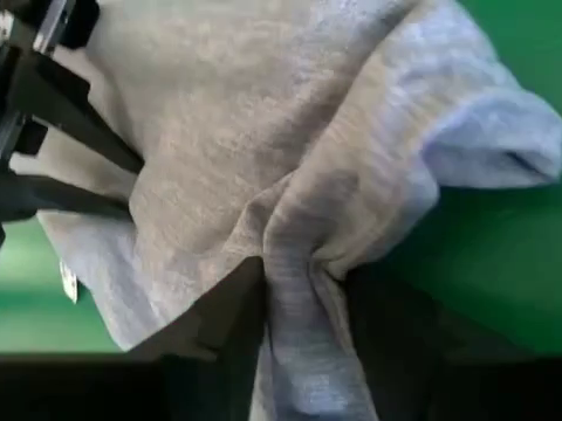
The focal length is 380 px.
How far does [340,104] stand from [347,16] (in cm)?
2.8

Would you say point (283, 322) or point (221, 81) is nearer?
point (283, 322)

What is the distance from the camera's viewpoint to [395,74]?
0.10 metres

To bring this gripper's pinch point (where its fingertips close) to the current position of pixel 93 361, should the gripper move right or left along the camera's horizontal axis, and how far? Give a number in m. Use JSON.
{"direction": "left", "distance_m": 0.025}

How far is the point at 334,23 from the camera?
0.13 metres

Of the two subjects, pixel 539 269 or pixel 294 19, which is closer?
pixel 539 269

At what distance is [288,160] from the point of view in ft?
0.46

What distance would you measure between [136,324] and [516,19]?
19.3 centimetres

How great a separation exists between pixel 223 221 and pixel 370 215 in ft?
0.23

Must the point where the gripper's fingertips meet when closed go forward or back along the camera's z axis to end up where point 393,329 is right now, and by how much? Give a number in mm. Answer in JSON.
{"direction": "back", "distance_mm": 31}

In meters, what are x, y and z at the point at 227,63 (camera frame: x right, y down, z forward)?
(-0.023, -0.065, 0.167)

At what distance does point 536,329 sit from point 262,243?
0.253 ft

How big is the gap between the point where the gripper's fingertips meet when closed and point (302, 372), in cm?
3.2

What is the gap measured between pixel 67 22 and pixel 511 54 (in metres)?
0.24

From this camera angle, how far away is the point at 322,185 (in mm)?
110

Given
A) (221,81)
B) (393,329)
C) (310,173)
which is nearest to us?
(393,329)

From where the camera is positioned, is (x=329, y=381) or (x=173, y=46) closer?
(x=329, y=381)

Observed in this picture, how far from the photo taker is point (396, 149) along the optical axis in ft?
0.33

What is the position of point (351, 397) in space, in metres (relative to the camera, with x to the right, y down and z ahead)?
(0.021, 0.055, 0.112)

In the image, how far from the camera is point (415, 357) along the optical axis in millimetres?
70

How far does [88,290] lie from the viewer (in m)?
0.23

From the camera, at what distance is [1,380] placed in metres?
0.04

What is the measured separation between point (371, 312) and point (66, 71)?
21.1cm

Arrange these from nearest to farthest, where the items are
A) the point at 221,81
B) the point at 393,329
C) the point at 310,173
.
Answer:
the point at 393,329 < the point at 310,173 < the point at 221,81

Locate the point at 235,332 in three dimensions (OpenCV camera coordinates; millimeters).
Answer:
(-8, 21, 65)

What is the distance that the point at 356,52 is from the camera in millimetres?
127

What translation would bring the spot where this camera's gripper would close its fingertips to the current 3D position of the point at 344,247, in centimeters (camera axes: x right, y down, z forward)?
(1.1, -0.8, 0.2)
